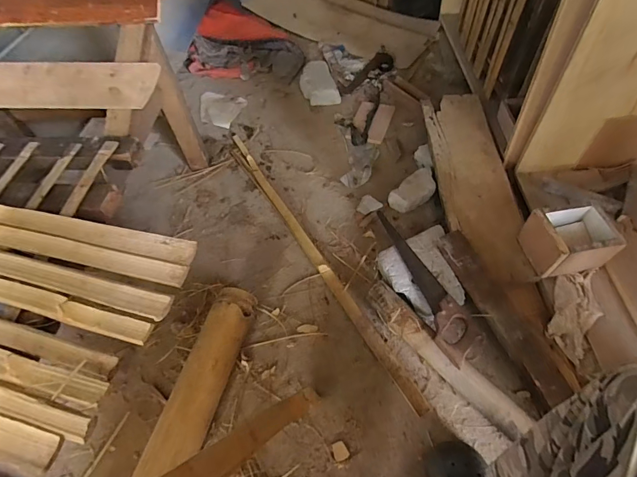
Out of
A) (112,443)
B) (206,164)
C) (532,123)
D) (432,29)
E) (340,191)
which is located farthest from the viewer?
(432,29)

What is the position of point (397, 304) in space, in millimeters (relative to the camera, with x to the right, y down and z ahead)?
(182, 150, 851)

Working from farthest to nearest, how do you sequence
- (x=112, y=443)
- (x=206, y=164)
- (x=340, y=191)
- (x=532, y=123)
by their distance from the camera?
(x=206, y=164)
(x=340, y=191)
(x=532, y=123)
(x=112, y=443)

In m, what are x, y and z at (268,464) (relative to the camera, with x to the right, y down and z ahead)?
(-0.097, 0.444, 0.746)

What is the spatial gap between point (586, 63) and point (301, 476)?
1017mm

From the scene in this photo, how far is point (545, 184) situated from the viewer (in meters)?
0.984

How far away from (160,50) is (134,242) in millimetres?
570

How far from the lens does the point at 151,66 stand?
34.59 inches

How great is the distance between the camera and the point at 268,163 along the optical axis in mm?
1251

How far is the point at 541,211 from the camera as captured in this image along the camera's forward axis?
81.1 centimetres

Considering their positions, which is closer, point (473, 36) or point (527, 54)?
point (527, 54)

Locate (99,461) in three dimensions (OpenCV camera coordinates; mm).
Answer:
(-441, 454, 793)

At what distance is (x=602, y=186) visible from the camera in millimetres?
956

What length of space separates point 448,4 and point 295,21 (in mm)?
666

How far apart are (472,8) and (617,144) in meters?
0.659

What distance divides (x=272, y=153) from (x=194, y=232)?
1.217ft

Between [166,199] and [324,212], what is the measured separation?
501 millimetres

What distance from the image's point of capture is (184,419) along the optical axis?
0.740 m

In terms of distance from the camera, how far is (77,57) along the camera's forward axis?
1.520m

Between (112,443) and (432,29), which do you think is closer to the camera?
(112,443)

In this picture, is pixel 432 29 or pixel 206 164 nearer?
pixel 206 164

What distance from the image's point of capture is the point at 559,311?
2.603ft

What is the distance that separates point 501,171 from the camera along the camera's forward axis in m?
1.011
